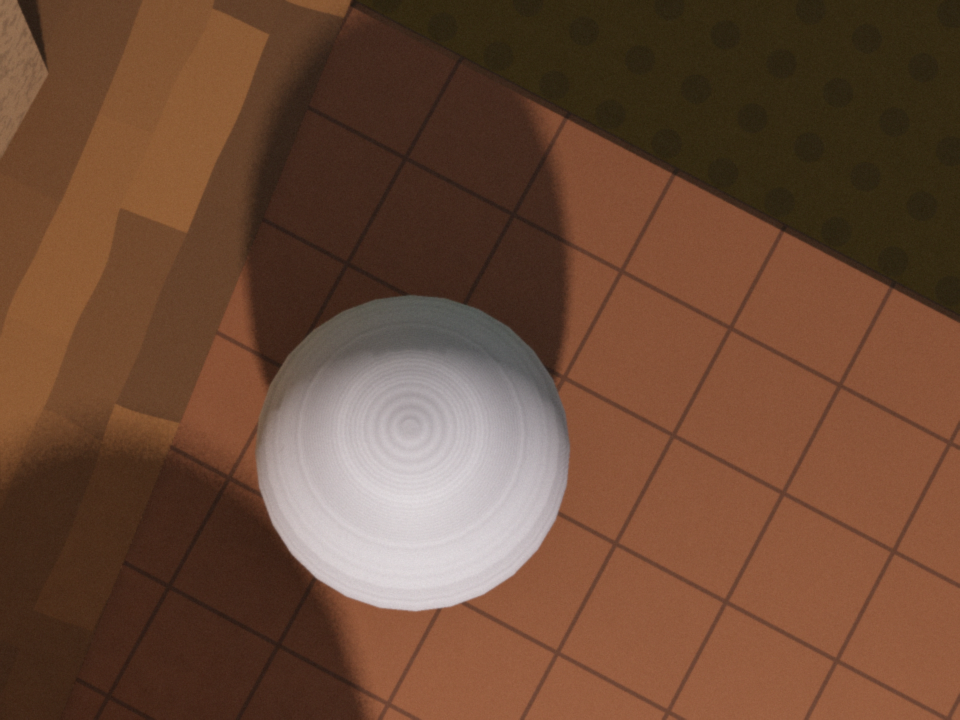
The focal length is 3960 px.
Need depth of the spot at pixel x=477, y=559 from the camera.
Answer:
27.4 inches.
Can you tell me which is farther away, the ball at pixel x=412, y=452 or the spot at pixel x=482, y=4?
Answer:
The spot at pixel x=482, y=4.
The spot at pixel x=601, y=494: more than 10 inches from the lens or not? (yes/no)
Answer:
Yes.
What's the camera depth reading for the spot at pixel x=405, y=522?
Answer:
27.1 inches.
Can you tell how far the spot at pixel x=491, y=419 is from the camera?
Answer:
27.2 inches.
